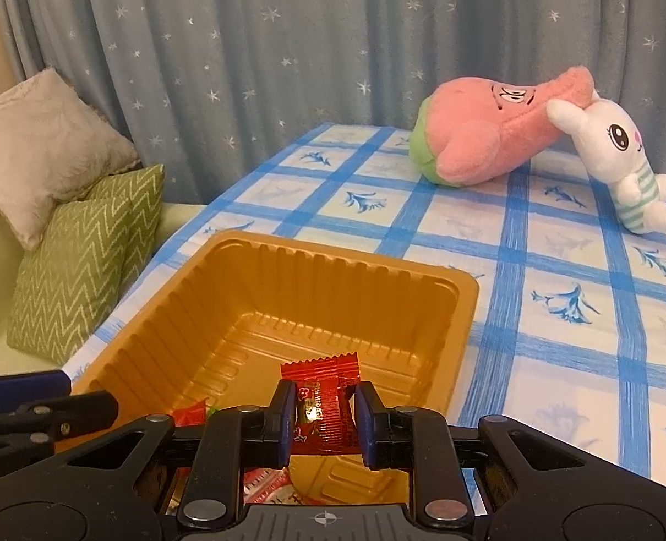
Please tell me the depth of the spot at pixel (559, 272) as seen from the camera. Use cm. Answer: About 35.5 cm.
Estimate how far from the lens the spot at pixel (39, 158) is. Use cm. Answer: About 77.9 cm.
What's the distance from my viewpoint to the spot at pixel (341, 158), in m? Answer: About 0.597 m.
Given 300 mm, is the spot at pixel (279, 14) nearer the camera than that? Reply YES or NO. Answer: NO.
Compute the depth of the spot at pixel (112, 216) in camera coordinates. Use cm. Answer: About 74.6 cm.
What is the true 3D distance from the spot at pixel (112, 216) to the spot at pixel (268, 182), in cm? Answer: About 40.8 cm.
